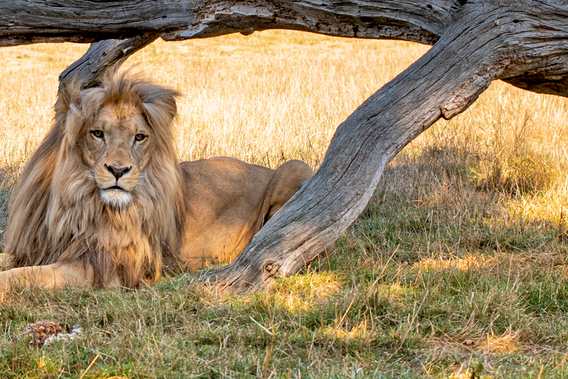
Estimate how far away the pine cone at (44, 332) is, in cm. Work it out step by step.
Opposite edges: (28, 342), (60, 324)
Real size ≈ 18.9 cm
Apparent size = √((60 - 28)² + (342 - 324)²) = 37 px
Focal length ≈ 1460 px
Distance from the camera = focal length · real size / apparent size = 1460 · 18.9 / 37 = 745.8 cm
